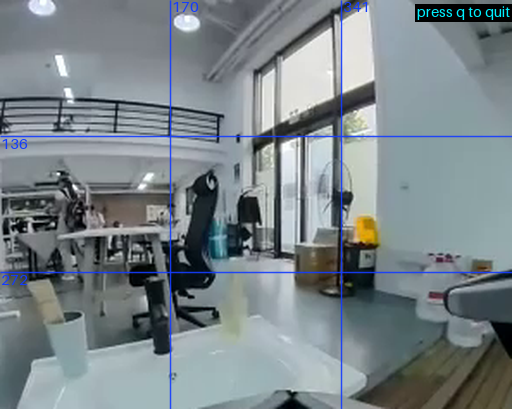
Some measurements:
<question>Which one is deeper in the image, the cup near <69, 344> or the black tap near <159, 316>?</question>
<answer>the black tap</answer>
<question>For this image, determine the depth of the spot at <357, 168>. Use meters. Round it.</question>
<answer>about 3.5 m</answer>
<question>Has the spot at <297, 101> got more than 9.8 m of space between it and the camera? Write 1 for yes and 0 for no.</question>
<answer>0</answer>
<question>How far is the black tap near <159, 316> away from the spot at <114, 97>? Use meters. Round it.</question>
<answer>about 6.3 m</answer>
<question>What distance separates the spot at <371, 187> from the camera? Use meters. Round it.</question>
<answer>about 3.3 m</answer>
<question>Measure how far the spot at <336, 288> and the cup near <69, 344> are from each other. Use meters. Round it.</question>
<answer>about 2.6 m</answer>
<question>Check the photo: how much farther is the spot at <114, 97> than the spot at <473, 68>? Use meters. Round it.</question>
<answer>about 3.5 m</answer>
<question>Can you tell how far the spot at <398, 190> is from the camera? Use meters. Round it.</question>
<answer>about 2.6 m</answer>
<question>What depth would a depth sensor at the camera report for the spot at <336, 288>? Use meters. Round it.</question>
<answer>about 2.6 m</answer>
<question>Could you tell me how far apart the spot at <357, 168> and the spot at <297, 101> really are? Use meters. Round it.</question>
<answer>about 1.9 m</answer>
